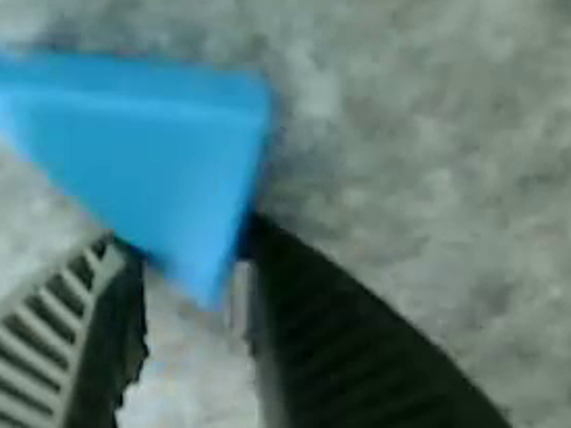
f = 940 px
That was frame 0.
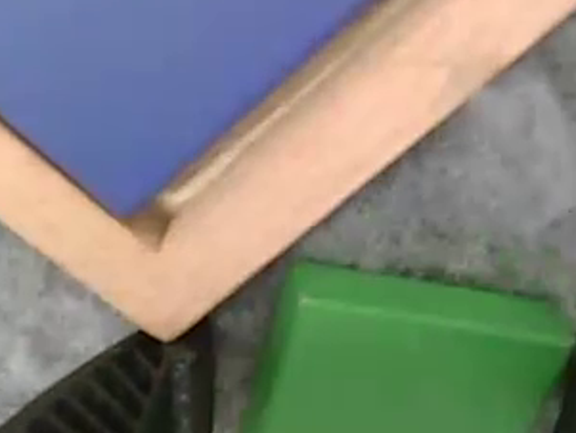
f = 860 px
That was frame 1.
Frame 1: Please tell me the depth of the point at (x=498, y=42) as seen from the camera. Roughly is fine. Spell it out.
Nine centimetres.
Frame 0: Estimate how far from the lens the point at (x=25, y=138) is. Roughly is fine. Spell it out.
Ten centimetres.
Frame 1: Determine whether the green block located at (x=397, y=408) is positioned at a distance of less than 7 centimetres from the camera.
Nope.
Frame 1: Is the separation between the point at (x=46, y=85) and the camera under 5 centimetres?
Nope.
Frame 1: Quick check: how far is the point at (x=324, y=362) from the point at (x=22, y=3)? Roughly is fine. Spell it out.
Five centimetres.
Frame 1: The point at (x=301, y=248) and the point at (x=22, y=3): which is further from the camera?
The point at (x=301, y=248).
